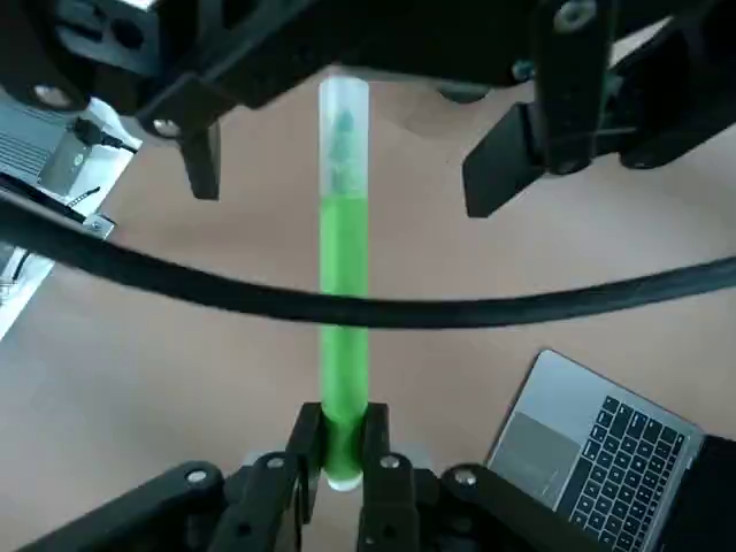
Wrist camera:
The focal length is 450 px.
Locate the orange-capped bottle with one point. not in this picture
